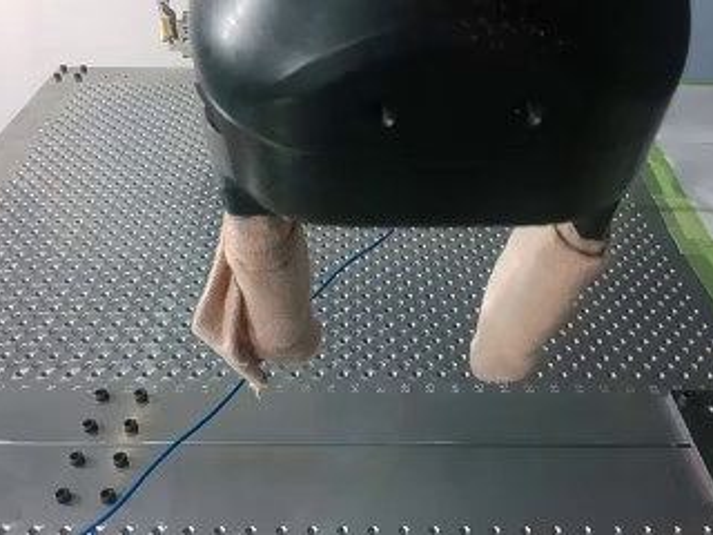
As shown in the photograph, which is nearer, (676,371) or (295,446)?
(295,446)

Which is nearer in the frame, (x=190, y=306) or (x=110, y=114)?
(x=190, y=306)

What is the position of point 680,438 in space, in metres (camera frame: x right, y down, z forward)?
(0.232, 0.122, 0.481)

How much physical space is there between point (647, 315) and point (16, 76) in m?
1.133

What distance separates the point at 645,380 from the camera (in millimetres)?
525

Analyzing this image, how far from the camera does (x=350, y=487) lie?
44.6 centimetres

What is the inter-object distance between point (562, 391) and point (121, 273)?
40.4 centimetres

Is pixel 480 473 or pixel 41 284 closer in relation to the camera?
pixel 480 473

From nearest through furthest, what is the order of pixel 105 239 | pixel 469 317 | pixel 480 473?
1. pixel 480 473
2. pixel 469 317
3. pixel 105 239

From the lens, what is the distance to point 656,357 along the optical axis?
1.785ft

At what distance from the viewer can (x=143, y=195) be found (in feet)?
2.447

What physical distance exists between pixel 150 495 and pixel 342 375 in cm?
16.6

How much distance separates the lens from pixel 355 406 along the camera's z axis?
0.501 metres

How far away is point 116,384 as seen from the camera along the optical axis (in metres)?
0.517

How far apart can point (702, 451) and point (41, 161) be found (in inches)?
29.16

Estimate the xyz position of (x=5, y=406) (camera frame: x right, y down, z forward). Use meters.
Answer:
(-0.258, 0.103, 0.500)

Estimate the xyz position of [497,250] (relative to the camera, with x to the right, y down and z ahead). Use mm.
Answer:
(140, -16, 670)

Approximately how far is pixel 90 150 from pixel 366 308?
17.45 inches

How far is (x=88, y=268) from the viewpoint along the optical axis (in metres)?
0.636

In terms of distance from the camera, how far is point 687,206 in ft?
2.395

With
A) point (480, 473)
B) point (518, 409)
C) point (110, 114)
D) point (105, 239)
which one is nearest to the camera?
point (480, 473)

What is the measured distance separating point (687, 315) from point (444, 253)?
0.223 m

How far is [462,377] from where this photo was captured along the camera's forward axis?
52.5cm
